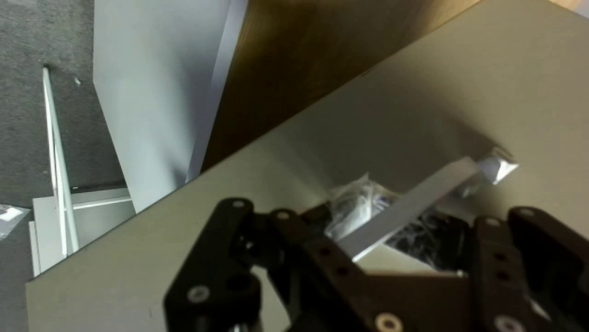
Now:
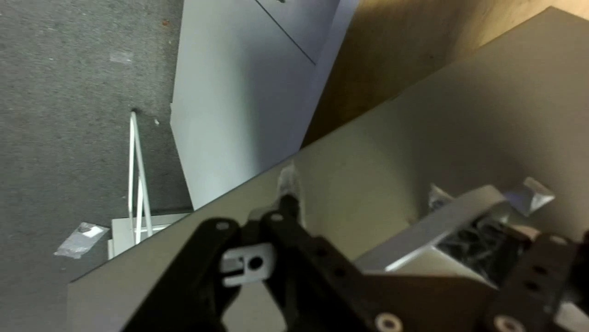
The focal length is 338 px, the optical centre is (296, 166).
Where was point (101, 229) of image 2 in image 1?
[20, 211]
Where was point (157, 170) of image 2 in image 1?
[83, 140]
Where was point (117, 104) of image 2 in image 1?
[23, 58]
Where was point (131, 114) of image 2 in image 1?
[43, 71]
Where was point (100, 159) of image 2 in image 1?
[9, 126]
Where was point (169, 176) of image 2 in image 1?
[99, 147]
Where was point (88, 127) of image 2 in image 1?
out of view
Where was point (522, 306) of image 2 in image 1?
on the gripper
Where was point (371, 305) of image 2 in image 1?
on the gripper
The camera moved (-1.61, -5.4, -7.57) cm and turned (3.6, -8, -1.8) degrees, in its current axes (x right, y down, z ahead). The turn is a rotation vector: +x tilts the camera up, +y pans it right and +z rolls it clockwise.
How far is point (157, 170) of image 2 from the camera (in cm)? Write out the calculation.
Same point in image 1: (83, 140)
Lens distortion: small
Corrected for the turn = (83, 140) rotated by (-3.6, 8, 1.8) degrees = (145, 157)
Disparity in y = 157 - 170 = -13 px
Pixels from centre = 157 - 166 = -9 px
Depth = (focal length · move down - pixels from centre · move ahead) / disparity = (338 · (-5.4) - (-9) · (-7.57)) / (-13) = (-1825.2 - 68.13) / (-13) = -1893.33 / (-13) = 145.6 cm
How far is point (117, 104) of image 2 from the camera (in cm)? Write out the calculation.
Same point in image 1: (23, 58)
Lens distortion: small
Corrected for the turn = (23, 58) rotated by (-3.6, 8, 1.8) degrees = (100, 83)
Disparity in y = 83 - 104 = -21 px
Pixels from centre = 83 - 166 = -83 px
Depth = (focal length · move down - pixels from centre · move ahead) / disparity = (338 · (-5.4) - (-83) · (-7.57)) / (-21) = (-1825.2 - 628.31) / (-21) = -2453.51 / (-21) = 116.8 cm
